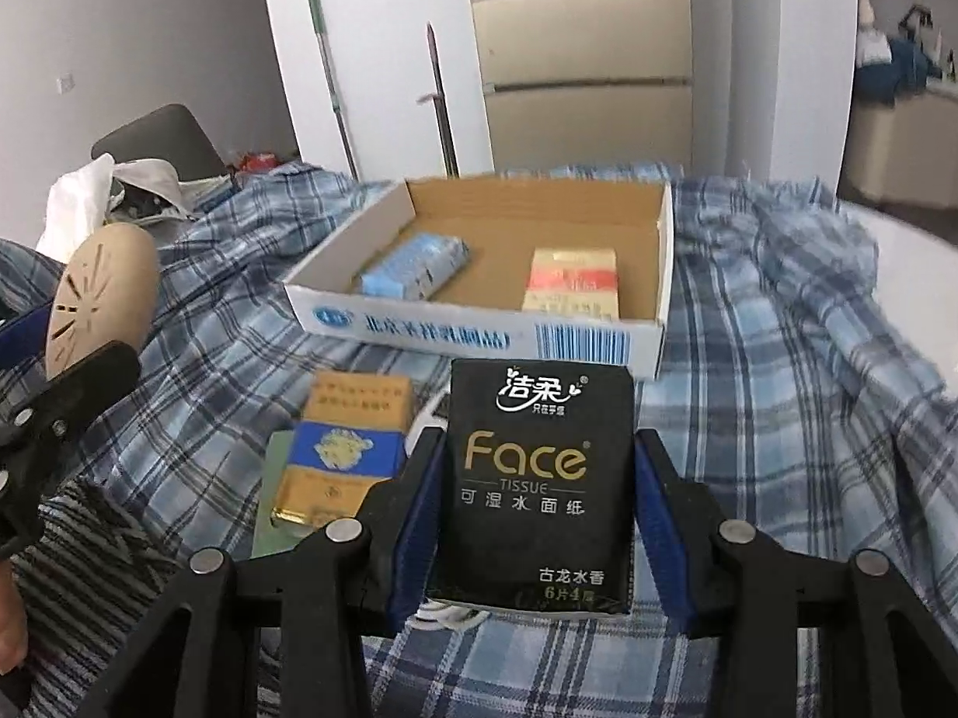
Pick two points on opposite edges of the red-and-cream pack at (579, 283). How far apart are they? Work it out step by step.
Physical size ≈ 5.6 cm
Edges: (527, 283), (618, 284)
Apparent size = √((618 - 527)² + (284 - 283)²) = 91 px
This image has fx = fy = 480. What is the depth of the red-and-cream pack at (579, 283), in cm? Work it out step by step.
Depth = focal length × physical size / apparent size = 480 × 5.6 / 91 = 29.5 cm
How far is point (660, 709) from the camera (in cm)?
12.0
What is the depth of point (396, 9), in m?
1.39
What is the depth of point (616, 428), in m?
0.11
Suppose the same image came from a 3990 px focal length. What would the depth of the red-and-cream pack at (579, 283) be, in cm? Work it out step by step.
Depth = focal length × physical size / apparent size = 3990 × 5.6 / 91 = 245.5 cm
